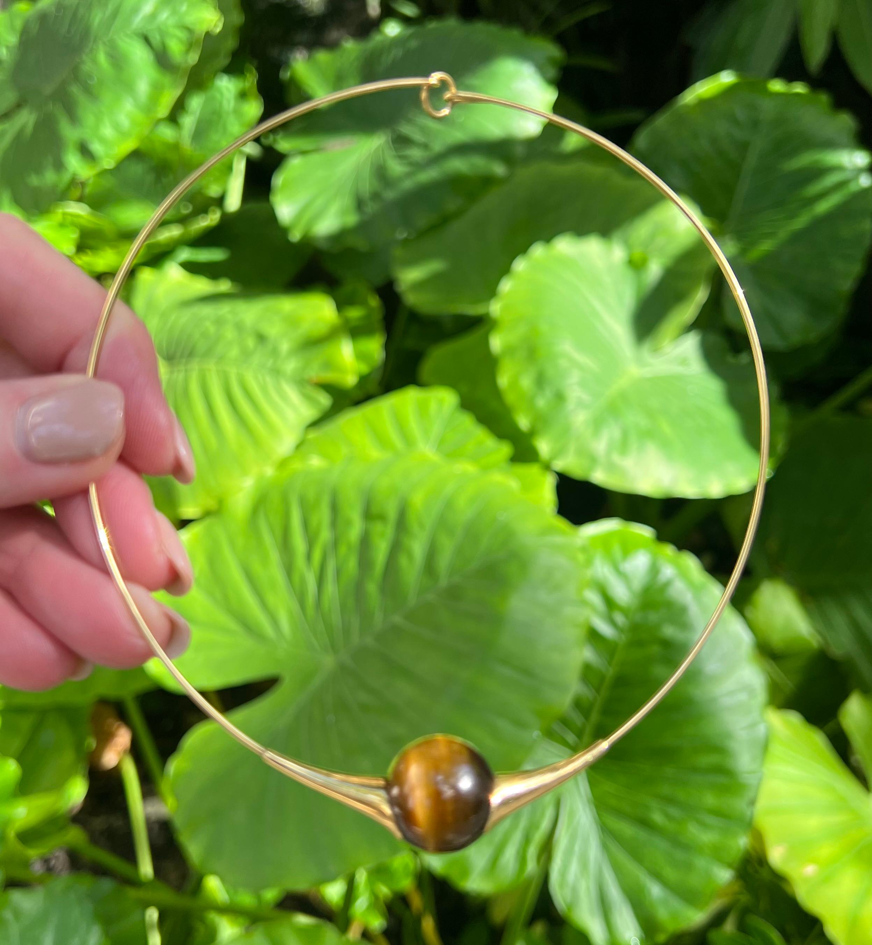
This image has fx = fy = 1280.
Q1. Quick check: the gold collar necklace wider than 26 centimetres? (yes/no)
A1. no

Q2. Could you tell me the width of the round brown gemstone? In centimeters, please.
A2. ~1.8 centimetres

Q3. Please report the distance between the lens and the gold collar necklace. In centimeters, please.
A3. ~22.9 centimetres

